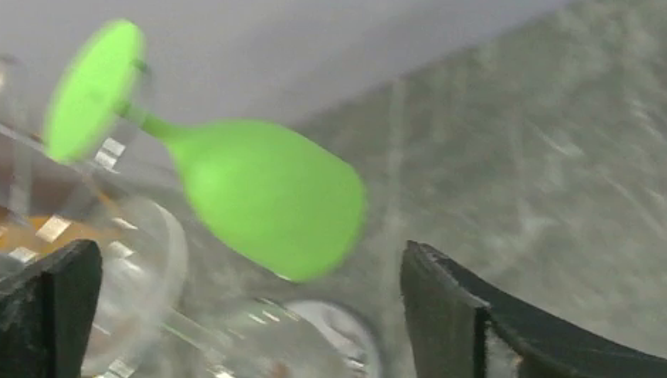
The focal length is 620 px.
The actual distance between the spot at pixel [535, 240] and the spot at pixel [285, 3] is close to 290 mm.
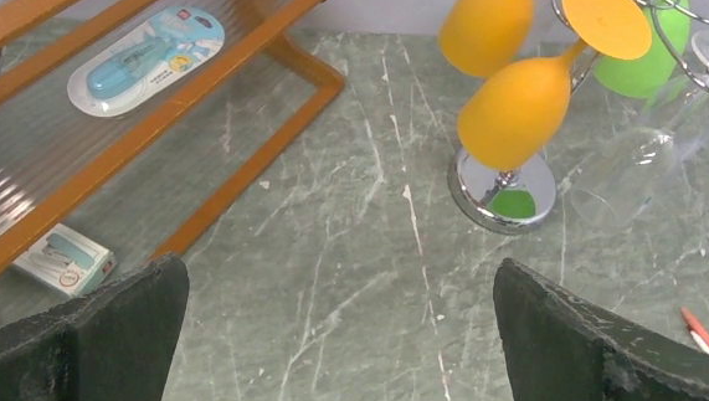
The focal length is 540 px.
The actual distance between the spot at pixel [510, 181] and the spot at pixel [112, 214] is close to 478 mm.
